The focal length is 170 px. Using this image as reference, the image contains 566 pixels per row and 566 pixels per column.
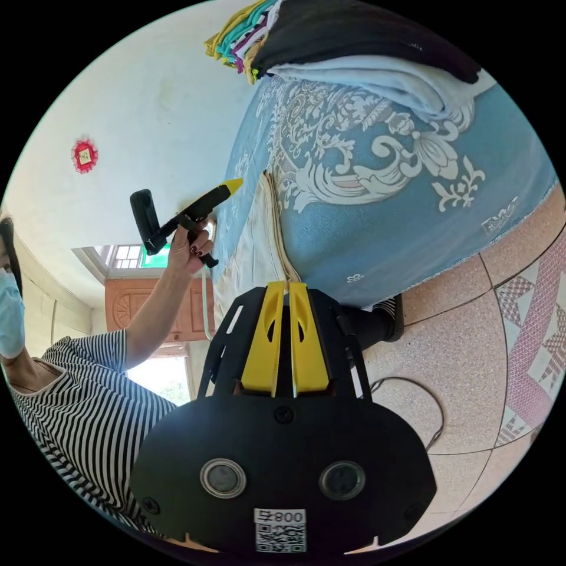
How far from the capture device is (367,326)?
0.55m
